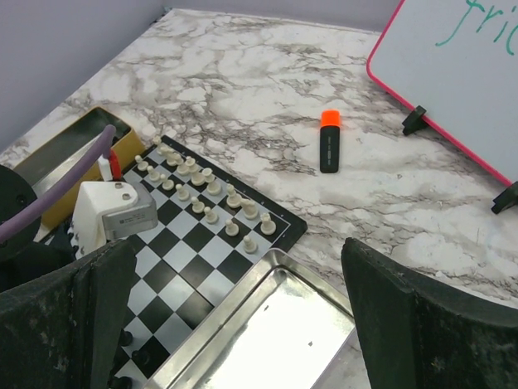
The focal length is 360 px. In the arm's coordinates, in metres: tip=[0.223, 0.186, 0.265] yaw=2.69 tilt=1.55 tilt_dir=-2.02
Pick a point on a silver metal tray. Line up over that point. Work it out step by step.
Silver metal tray: pixel (258, 352)
Where the gripper would land: (297, 380)
Offset right in the picture ~ -0.037 m
Offset up in the picture ~ 0.026 m
Picture right, in the arm's axes = (cos(yaw), sin(yaw)) = (cos(2.69), sin(2.69)) = (-0.900, 0.436)
Picture up, in the arm's axes = (-sin(yaw), cos(yaw)) = (-0.436, -0.900)
Move = offset right * picture right + offset up * picture up = -0.037 * (-0.900, 0.436) + 0.026 * (-0.436, -0.900) = (0.022, -0.040) m
Goal = tip + move = (0.223, 0.186) + (0.022, -0.040) = (0.245, 0.146) m
Length of the move = sqrt(0.022**2 + (-0.040)**2) = 0.046 m
Lined up before the move (within 0.02 m)? 0.046 >= 0.02, so no
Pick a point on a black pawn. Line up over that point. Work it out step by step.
Black pawn: pixel (118, 381)
Where the gripper would land: (297, 380)
Offset right in the picture ~ -0.176 m
Offset up in the picture ~ 0.003 m
Picture right, in the arm's axes = (cos(yaw), sin(yaw)) = (cos(2.69), sin(2.69)) = (-0.900, 0.436)
Picture up, in the arm's axes = (-sin(yaw), cos(yaw)) = (-0.436, -0.900)
Move = offset right * picture right + offset up * picture up = -0.176 * (-0.900, 0.436) + 0.003 * (-0.436, -0.900) = (0.157, -0.079) m
Goal = tip + move = (0.223, 0.186) + (0.157, -0.079) = (0.380, 0.107) m
Length of the move = sqrt(0.157**2 + (-0.079)**2) = 0.176 m
Lined up before the move (within 0.02 m)? 0.176 >= 0.02, so no
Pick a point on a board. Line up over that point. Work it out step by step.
Board: pixel (487, 61)
Where the gripper would land: (297, 380)
Offset right in the picture ~ 0.252 m
Offset up in the picture ~ 0.293 m
Picture right, in the arm's axes = (cos(yaw), sin(yaw)) = (cos(2.69), sin(2.69)) = (-0.900, 0.436)
Picture up, in the arm's axes = (-sin(yaw), cos(yaw)) = (-0.436, -0.900)
Move = offset right * picture right + offset up * picture up = 0.252 * (-0.900, 0.436) + 0.293 * (-0.436, -0.900) = (-0.355, -0.154) m
Goal = tip + move = (0.223, 0.186) + (-0.355, -0.154) = (-0.132, 0.032) m
Length of the move = sqrt((-0.355)**2 + (-0.154)**2) = 0.387 m
Lined up before the move (within 0.02 m)? 0.387 >= 0.02, so no
